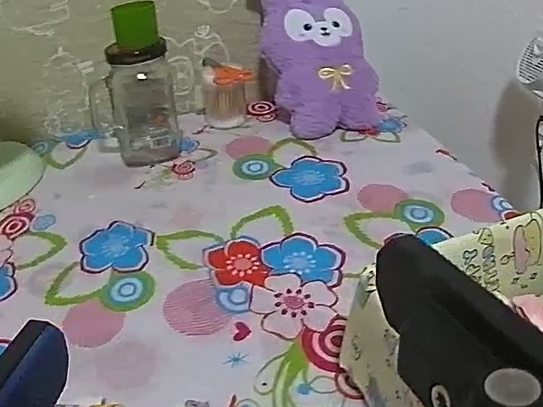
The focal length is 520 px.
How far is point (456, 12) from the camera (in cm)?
80.4
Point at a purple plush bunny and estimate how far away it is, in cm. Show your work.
Location: (321, 60)
Edges: (276, 71), (363, 46)
Span in the image = sqrt((363 - 276)**2 + (71 - 46)**2) = 91 px
Physical span ~ 11.8 cm
Distance from the camera = focal length * physical span / span in the image = 520 * 11.8 / 91 = 67.4 cm
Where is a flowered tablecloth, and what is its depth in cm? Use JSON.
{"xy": [189, 247], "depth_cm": 47.3}
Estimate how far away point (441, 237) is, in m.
0.47
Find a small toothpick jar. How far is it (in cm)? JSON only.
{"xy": [227, 98], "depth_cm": 67.1}
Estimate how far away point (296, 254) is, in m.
0.46
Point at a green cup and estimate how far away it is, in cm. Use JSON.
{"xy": [136, 25], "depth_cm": 54.6}
